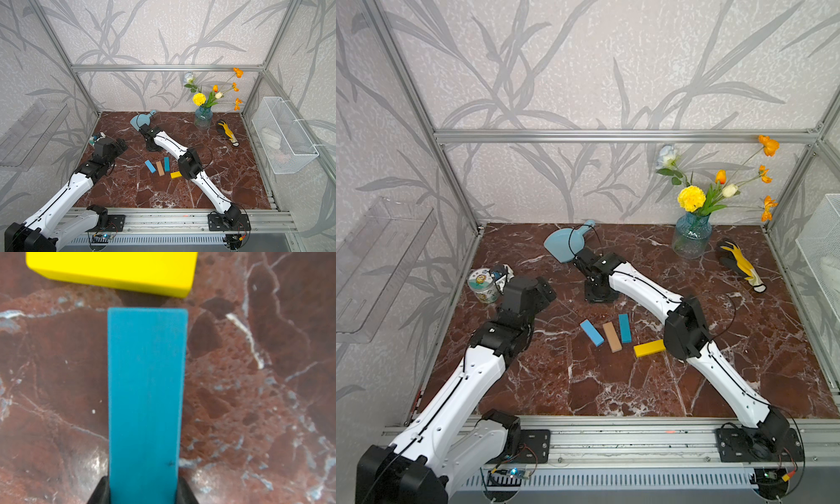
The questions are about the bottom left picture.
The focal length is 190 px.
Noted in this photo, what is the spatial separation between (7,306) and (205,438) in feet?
0.359

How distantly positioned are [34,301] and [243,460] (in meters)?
0.121

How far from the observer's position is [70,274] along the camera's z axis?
6.5 cm

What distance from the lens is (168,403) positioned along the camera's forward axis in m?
0.074

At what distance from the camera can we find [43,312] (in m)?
0.078

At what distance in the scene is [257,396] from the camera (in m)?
0.092

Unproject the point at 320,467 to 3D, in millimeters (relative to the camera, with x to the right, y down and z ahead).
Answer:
(71, 39, 101)

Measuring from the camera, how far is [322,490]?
0.340ft

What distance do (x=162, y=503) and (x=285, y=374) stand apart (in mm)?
75

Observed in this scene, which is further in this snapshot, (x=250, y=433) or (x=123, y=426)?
(x=250, y=433)

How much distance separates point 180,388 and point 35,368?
0.228 ft

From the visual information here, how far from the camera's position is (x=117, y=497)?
0.264 ft

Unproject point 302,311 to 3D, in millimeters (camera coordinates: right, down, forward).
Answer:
(55, -26, 86)

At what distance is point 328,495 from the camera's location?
0.104m

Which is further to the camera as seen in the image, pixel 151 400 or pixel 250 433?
pixel 250 433

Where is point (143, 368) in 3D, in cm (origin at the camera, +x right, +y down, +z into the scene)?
(-1.0, -0.3, 7.1)

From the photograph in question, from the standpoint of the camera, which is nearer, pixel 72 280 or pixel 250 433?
pixel 72 280

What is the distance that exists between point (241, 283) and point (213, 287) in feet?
0.036

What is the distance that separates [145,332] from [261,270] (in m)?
0.053

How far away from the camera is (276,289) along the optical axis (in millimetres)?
83

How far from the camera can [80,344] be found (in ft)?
0.270
